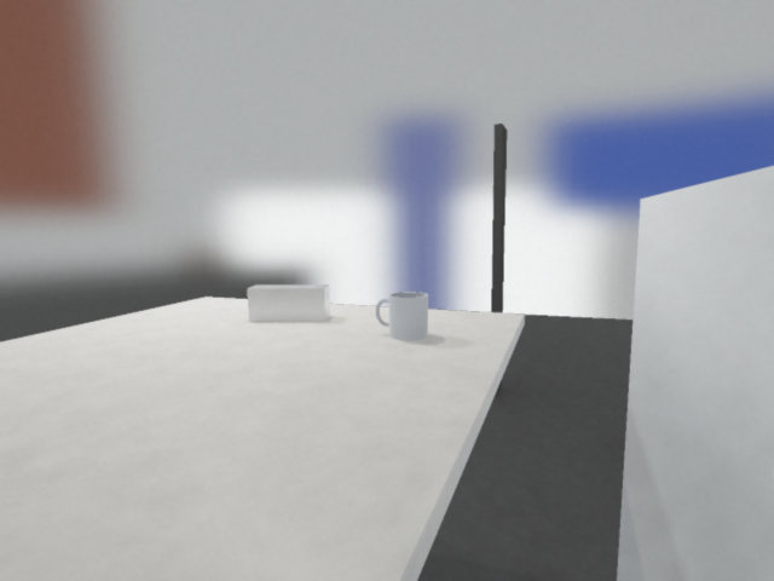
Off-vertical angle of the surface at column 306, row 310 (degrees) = 0
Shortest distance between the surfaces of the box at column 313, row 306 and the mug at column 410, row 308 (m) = 0.199
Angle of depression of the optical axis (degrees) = 8
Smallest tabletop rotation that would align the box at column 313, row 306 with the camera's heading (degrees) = 86
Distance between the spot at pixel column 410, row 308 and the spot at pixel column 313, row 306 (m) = 0.331
